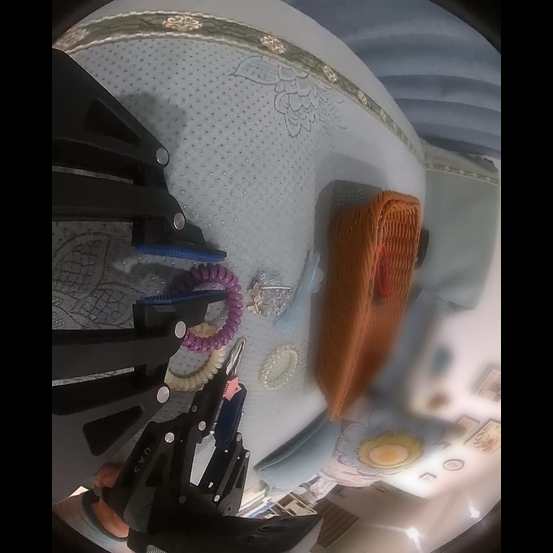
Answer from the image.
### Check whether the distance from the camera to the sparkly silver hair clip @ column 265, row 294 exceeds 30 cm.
No

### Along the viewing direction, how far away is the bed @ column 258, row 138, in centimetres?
Roughly 12.5 cm.

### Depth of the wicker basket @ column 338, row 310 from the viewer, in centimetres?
20.7 cm from the camera.

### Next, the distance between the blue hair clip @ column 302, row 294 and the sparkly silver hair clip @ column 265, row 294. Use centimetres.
Just about 3.8 cm.

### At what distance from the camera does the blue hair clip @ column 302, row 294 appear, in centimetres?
The blue hair clip @ column 302, row 294 sits about 18.6 cm away.

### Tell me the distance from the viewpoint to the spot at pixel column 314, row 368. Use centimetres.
27.2 cm or so.

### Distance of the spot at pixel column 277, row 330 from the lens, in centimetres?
Somewhere near 19.0 cm.

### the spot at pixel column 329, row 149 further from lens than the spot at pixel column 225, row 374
Yes

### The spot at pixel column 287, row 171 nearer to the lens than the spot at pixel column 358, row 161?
Yes

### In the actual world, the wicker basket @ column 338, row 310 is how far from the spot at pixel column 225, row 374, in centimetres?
It comes to 12.5 cm.

